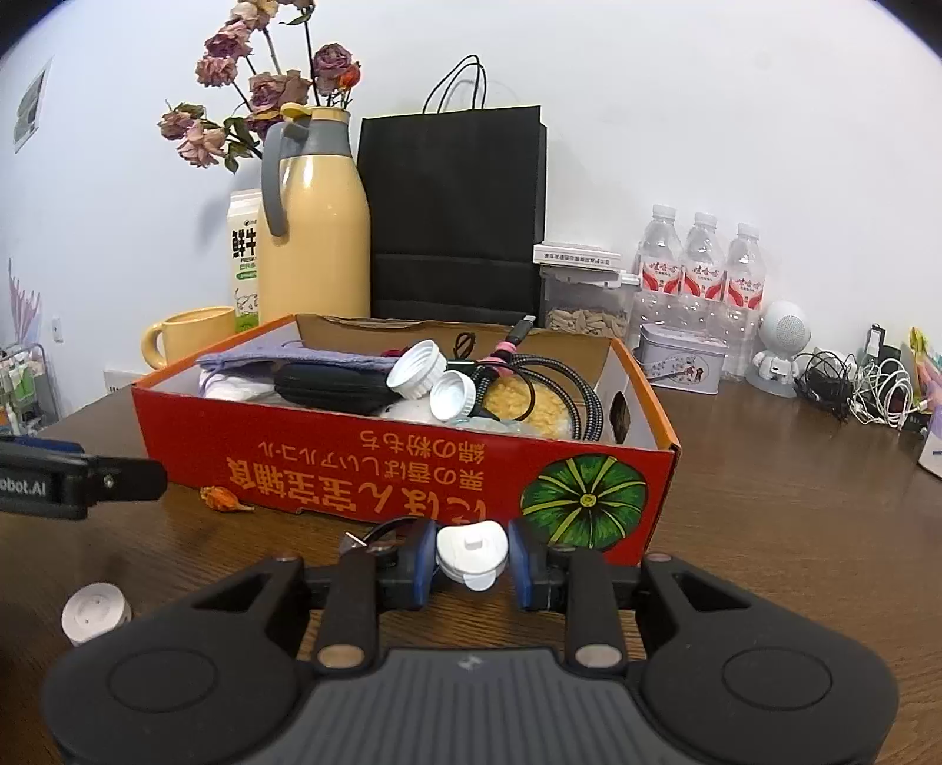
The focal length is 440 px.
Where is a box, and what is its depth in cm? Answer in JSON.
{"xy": [295, 461], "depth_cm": 21.7}
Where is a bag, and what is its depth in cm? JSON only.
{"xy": [456, 184], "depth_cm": 48.9}
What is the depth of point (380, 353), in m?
0.428
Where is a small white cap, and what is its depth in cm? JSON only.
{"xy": [420, 368], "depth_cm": 26.9}
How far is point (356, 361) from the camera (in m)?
0.263
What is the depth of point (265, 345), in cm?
37.8
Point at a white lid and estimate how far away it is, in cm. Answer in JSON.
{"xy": [453, 396], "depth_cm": 25.6}
